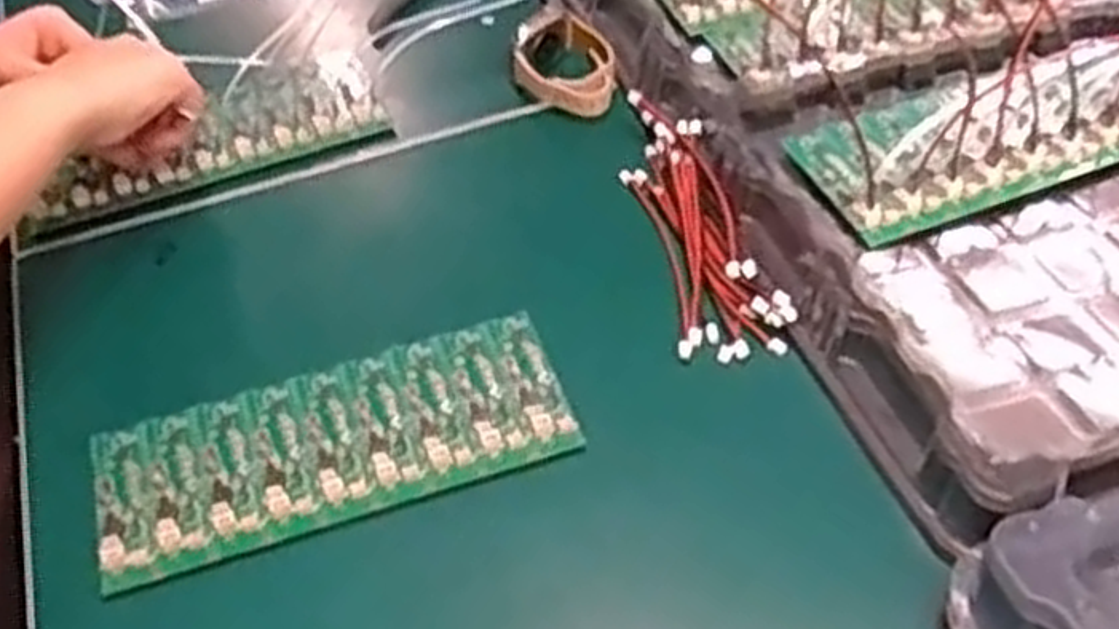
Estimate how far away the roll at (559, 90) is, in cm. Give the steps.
Edges: (565, 10), (566, 112)
Real size ≈ 5.6 cm
Size in the image = √((566 - 565)² + (112 - 10)²) = 102 px
Focal length ≈ 1230 px
Distance from the camera = focal length × real size / size in the image = 1230 × 5.6 / 102 = 67.5 cm
